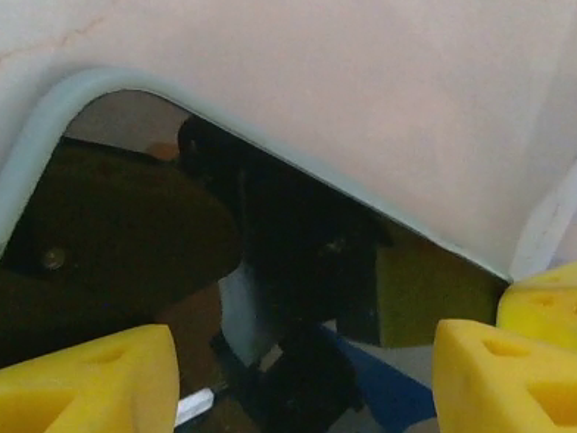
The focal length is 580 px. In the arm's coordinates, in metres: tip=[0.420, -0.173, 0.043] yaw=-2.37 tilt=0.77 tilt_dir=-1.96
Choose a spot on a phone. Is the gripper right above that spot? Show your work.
Phone: pixel (158, 224)
Going straight down, the gripper lands at: (240, 314)
Gap right in the picture ≈ -0.015 m
Gap up in the picture ≈ 0.020 m
Picture right, in the arm's axes = (cos(yaw), sin(yaw)) = (cos(-2.37), sin(-2.37)) = (-0.717, -0.697)
Picture up, in the arm's axes = (-sin(yaw), cos(yaw)) = (0.697, -0.717)
Move = gap right × picture right + gap up × picture up = -0.015 × (-0.717, -0.697) + 0.020 × (0.697, -0.717) = (0.025, -0.004) m
Goal = tip + move = (0.420, -0.173) + (0.025, -0.004) = (0.445, -0.177) m
Distance to move = √(0.025² + (-0.004)²) = 0.025 m
Lined up (within 0.02 m)? 0.025 ≥ 0.02, so no
